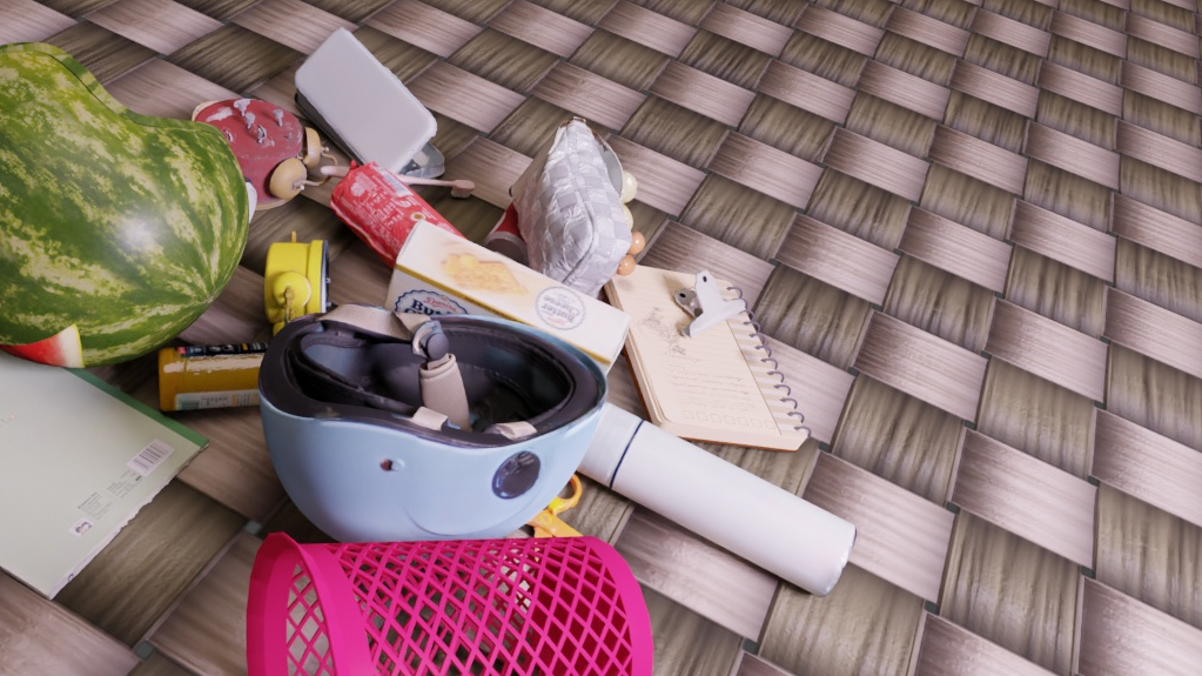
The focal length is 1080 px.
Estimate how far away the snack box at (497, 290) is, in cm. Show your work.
Opposite edges: (395, 260), (629, 328)
Physical span parallel to the image plane ≈ 21.6 cm
Apparent span = √((629 − 395)² + (328 − 260)²) = 244 px
Depth = focal length × physical span / apparent span = 1080 × 21.6 / 244 = 95.6 cm
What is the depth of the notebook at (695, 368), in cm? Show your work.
Opposite edges: (606, 287), (808, 437)
Physical span parallel to the image plane ≈ 24.5 cm
Apparent span = √((808 − 606)² + (437 − 287)²) = 252 px
Depth = focal length × physical span / apparent span = 1080 × 24.5 / 252 = 105.0 cm
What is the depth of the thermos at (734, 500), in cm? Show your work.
Opposite edges: (593, 437), (847, 564)
Physical span parallel to the image plane ≈ 23.7 cm
Apparent span = √((847 − 593)² + (564 − 437)²) = 284 px
Depth = focal length × physical span / apparent span = 1080 × 23.7 / 284 = 90.1 cm
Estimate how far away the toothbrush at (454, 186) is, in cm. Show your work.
Opposite edges: (317, 172), (474, 190)
Physical span parallel to the image plane ≈ 17.0 cm
Apparent span = √((474 − 317)² + (190 − 172)²) = 158 px
Depth = focal length × physical span / apparent span = 1080 × 17.0 / 158 = 116.2 cm
